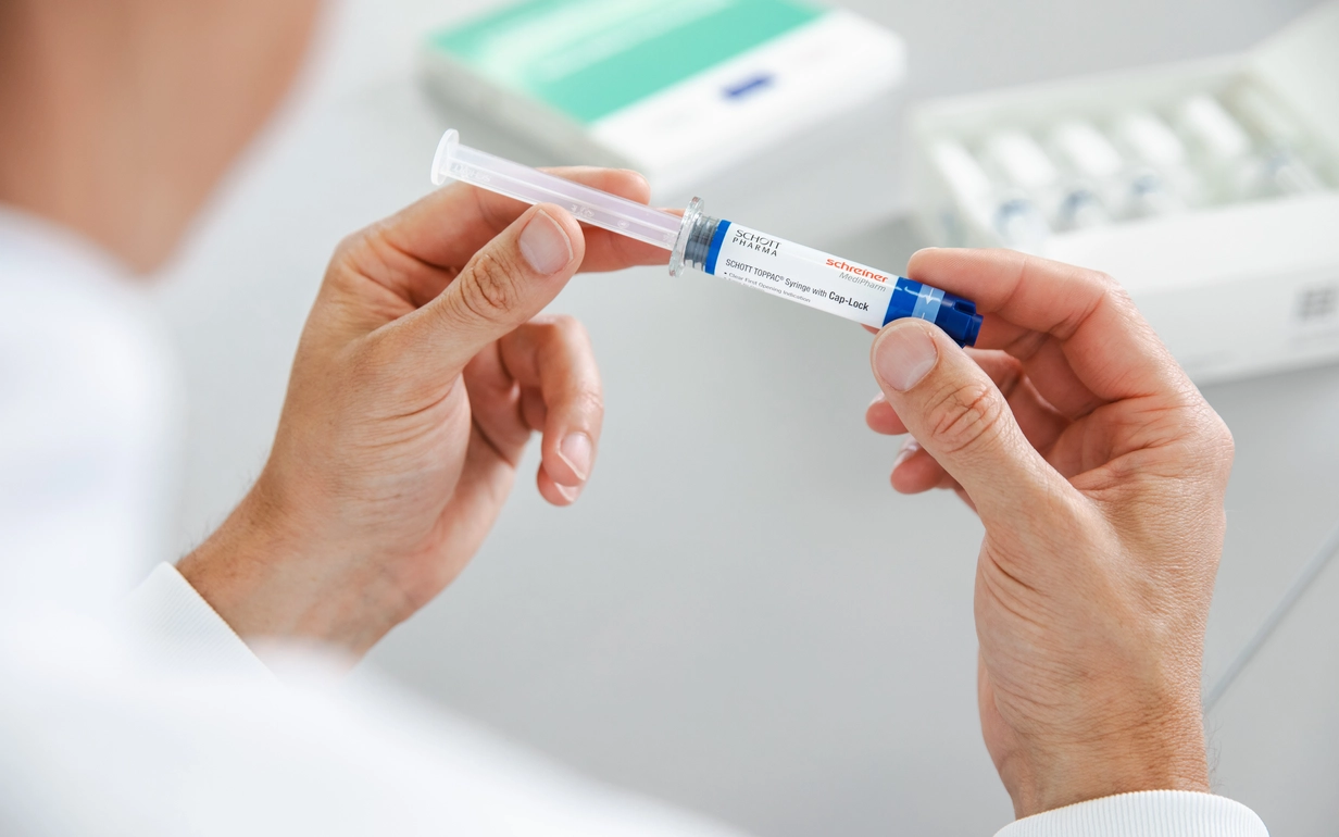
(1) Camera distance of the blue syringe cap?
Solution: 0.485 m.
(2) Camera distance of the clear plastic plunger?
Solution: 0.509 m.
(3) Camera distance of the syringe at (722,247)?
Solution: 0.494 m.
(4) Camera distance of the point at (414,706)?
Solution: 0.545 m.
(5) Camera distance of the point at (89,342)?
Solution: 0.370 m.
